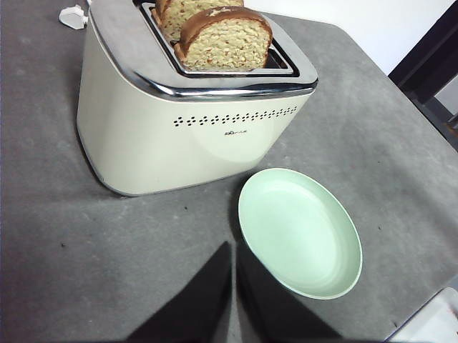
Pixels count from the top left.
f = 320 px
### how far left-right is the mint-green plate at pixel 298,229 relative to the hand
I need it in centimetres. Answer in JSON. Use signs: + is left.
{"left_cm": -9.4}

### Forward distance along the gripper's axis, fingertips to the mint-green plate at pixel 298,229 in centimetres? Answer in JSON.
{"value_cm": 32.1}

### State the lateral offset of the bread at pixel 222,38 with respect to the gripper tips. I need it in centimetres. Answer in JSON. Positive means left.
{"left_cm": 1.2}

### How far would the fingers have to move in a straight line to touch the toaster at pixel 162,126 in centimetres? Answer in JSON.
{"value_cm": 20.2}

